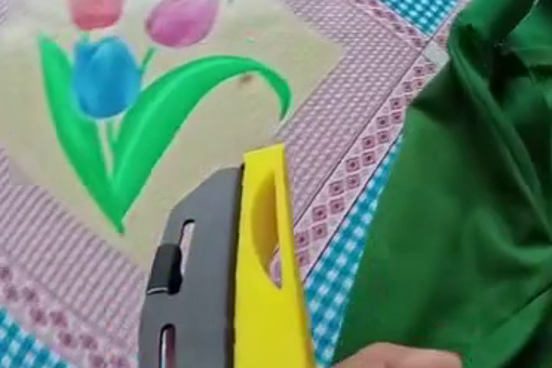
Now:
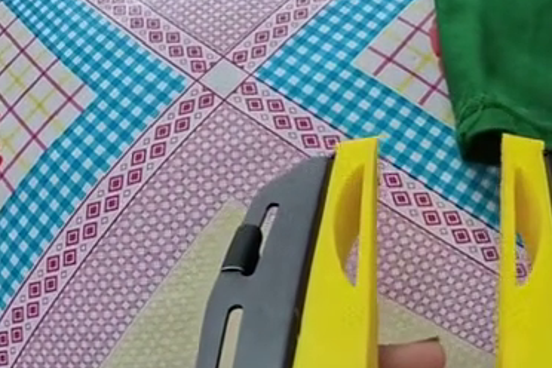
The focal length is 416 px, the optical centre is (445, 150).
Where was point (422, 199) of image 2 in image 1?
out of view
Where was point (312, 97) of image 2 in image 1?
out of view
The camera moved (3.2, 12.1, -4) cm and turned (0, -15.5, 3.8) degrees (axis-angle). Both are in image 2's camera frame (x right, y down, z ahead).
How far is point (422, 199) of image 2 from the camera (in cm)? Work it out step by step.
Same point in image 1: out of view, so can't triangulate
Depth by eye ≈ 20.7 cm
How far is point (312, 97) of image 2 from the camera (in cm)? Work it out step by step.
Same point in image 1: out of view, so can't triangulate
Depth by eye ≈ 20.9 cm
